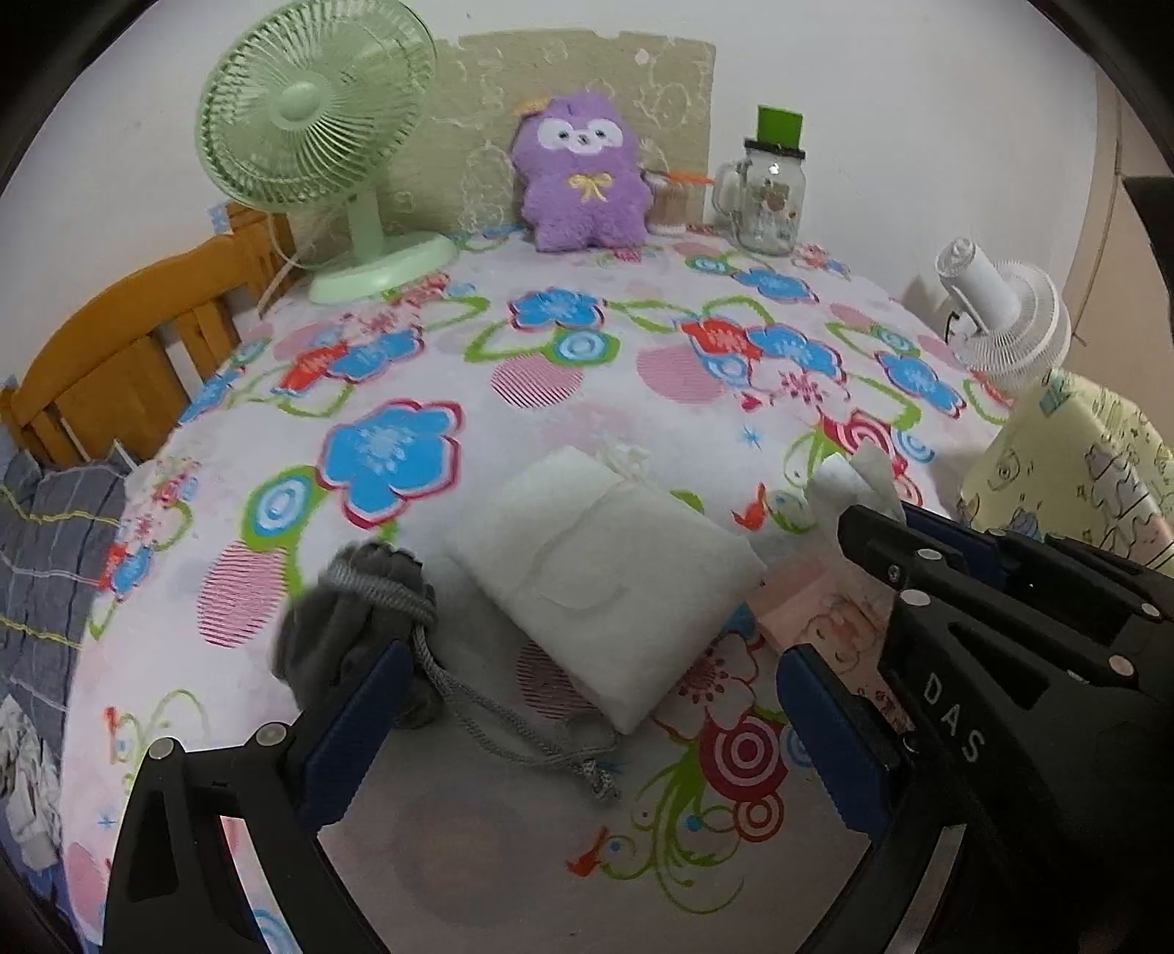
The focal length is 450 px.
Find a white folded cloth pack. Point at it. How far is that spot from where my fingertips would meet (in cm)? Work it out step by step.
Where the fingertips would meet: at (591, 630), depth: about 13.1 cm
White folded cloth pack: at (606, 569), depth: about 13.8 cm
Ahead = object depth - fingertip depth = 13.8 - 13.1 = 0.7 cm
Right of the fingertips: about 0.5 cm
Down from the fingertips: about -1.7 cm
Distance = sqrt(ahead^2 + right^2 + down^2) = sqrt(0.7^2 + 0.5^2 + (-1.7)^2) = 1.9 cm
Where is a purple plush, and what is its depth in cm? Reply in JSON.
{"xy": [580, 173], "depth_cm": 35.9}
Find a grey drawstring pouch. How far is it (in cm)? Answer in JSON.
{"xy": [353, 632], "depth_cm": 11.6}
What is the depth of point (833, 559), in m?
0.16
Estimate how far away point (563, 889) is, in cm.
9.6
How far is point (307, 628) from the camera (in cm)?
11.1
